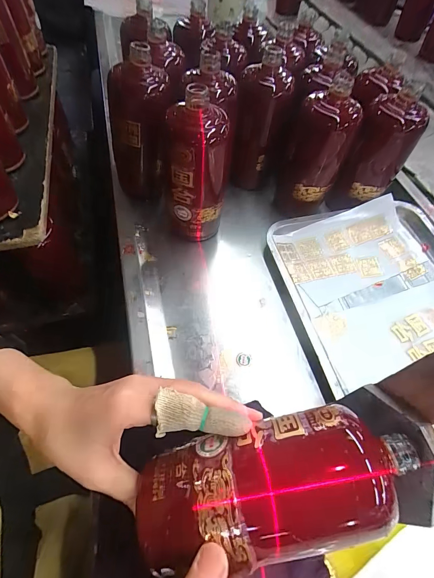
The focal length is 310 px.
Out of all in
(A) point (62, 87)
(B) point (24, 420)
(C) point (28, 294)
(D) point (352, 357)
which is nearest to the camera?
(B) point (24, 420)

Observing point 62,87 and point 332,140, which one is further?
point 62,87

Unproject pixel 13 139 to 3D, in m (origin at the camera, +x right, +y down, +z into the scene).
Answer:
(-0.296, -0.217, 0.447)

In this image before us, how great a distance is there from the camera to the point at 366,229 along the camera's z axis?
480 mm

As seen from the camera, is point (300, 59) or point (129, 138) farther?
point (300, 59)

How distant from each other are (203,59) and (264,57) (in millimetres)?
84

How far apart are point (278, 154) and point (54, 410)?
0.434 meters

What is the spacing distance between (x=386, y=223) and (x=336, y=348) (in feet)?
0.784

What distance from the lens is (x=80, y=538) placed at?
0.301 metres

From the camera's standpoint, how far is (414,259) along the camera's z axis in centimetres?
45.9

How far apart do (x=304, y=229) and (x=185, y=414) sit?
349 millimetres

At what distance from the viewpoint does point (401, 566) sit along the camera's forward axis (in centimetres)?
26.3

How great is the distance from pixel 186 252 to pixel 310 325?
0.649ft

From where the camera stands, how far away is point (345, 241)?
473 mm

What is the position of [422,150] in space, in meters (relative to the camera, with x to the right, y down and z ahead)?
(0.408, -0.276, 0.611)

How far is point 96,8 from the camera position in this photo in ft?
2.821

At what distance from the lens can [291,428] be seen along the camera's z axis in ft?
0.690

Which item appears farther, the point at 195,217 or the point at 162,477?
the point at 195,217

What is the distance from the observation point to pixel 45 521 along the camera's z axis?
0.959ft

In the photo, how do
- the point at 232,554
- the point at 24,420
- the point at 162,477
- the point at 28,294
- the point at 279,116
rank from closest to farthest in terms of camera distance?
the point at 232,554
the point at 162,477
the point at 24,420
the point at 279,116
the point at 28,294

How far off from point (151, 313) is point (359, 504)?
276mm

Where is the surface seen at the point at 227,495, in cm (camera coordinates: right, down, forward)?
(0.7, 12.7, 18.9)

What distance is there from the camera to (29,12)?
1.913 ft
